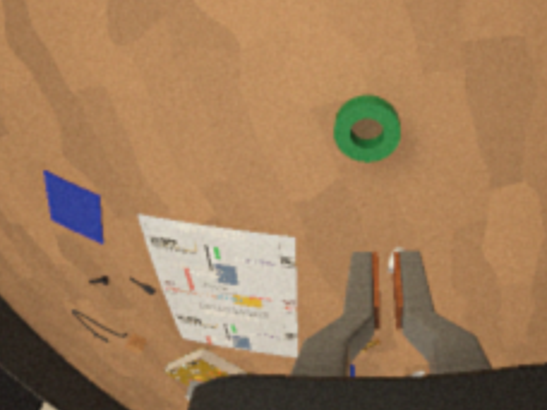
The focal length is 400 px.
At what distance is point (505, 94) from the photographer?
1.043 feet

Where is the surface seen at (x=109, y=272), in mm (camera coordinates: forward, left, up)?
(626, 271, -114)

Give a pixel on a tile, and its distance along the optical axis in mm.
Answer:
[75, 207], 538 mm

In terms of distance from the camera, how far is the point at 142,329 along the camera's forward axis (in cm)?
72.7

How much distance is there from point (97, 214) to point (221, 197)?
202 mm

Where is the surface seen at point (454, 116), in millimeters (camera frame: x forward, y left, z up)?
(344, -169, 82)

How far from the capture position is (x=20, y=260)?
2.280 ft

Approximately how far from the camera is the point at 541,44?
279 mm

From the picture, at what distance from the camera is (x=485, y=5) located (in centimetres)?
27.2

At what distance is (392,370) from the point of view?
0.663 meters

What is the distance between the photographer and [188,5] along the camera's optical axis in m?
0.332

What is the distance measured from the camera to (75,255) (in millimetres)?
623
